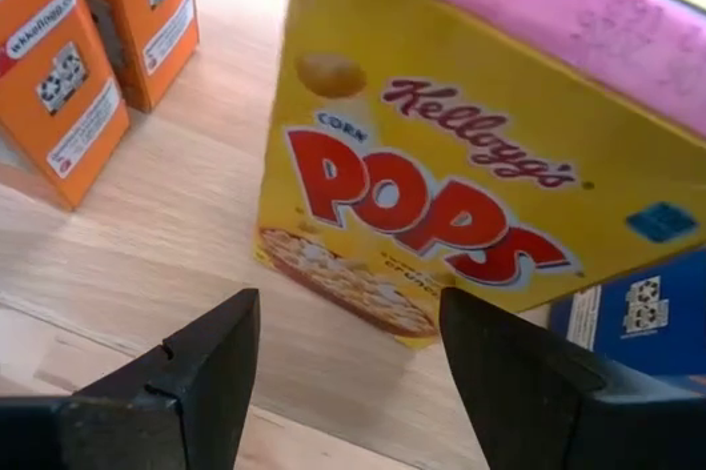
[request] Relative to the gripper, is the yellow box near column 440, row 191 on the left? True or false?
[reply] false
